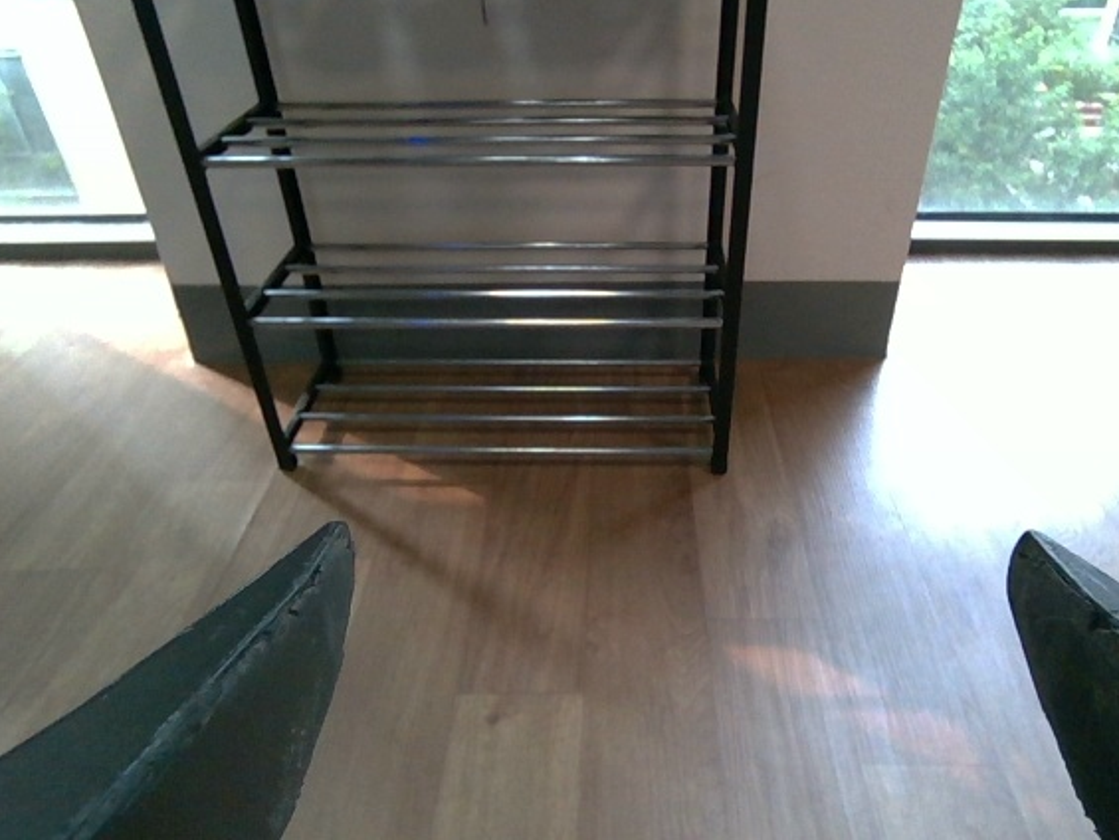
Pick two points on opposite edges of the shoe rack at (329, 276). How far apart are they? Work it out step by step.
Real size ≈ 52.4 cm
Edges: (189, 181), (751, 181)
Size in the image = 751 − 189 = 562 px
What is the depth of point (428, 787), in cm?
58.4
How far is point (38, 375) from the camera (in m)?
1.062
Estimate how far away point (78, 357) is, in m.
1.103
